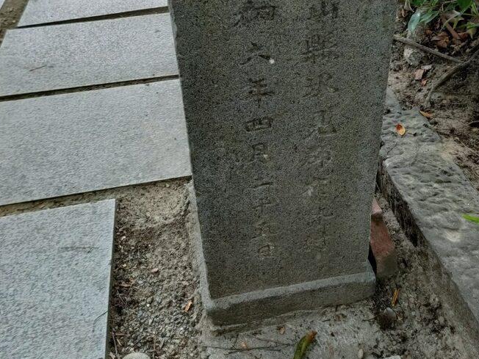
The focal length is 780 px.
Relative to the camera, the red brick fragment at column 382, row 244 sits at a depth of 123 centimeters.
